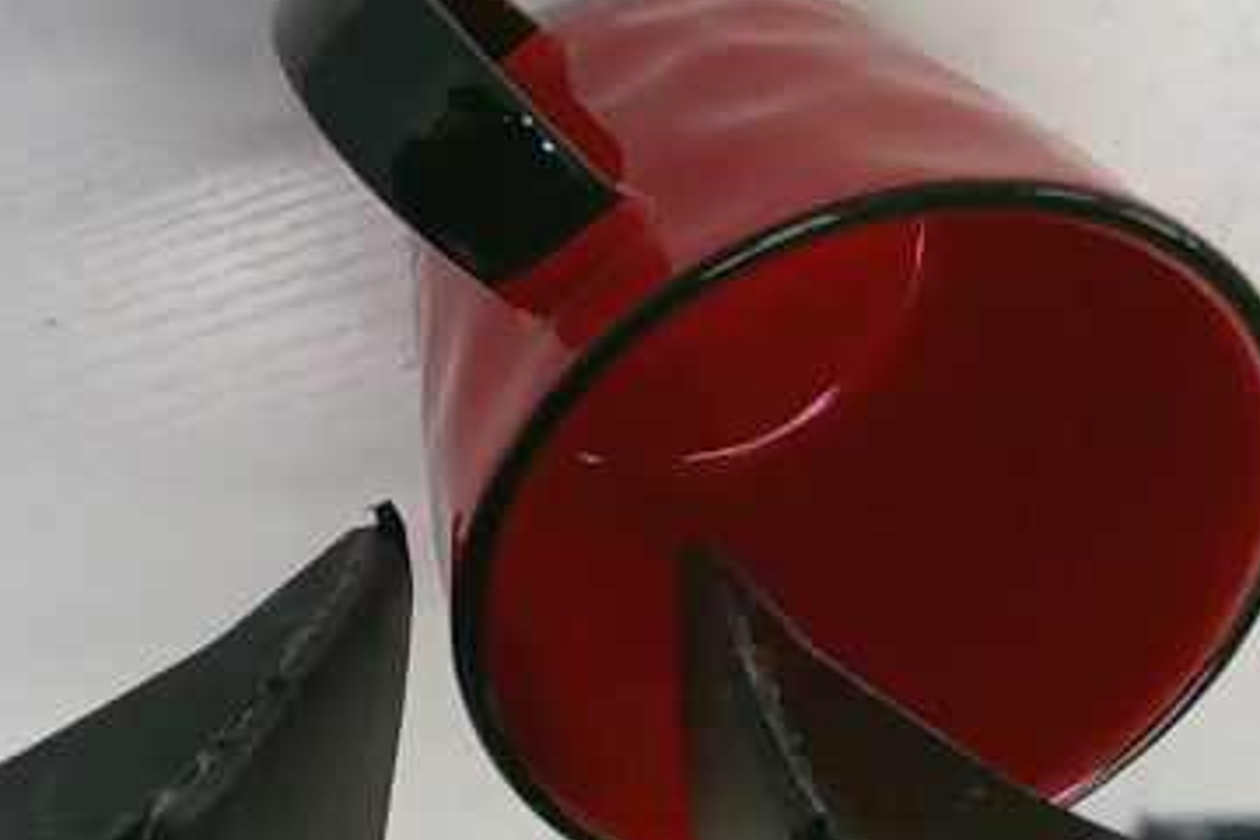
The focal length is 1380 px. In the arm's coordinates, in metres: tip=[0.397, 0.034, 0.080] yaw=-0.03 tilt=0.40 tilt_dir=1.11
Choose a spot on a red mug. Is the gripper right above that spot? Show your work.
Red mug: at (988, 516)
Spot straight below the gripper: (534, 566)
Offset right in the picture ≈ 0.067 m
Offset up in the picture ≈ -0.018 m (measured in the arm's xy plane; from this camera angle, the point appears above the landing spot)
Picture right, in the arm's axes = (cos(yaw), sin(yaw)) = (cos(-0.03), sin(-0.03)) = (1.000, -0.030)
Picture up, in the arm's axes = (-sin(yaw), cos(yaw)) = (0.030, 1.000)
Move = offset right · picture right + offset up · picture up = 0.067 · (1.000, -0.030) + (-0.018) · (0.030, 1.000) = (0.066, -0.020) m
New position = tip + move = (0.397, 0.034) + (0.066, -0.020) = (0.463, 0.014) m
Distance to move = √(0.066² + (-0.020)²) = 0.069 m
Lined up (within 0.02 m)? 0.069 ≥ 0.02, so no
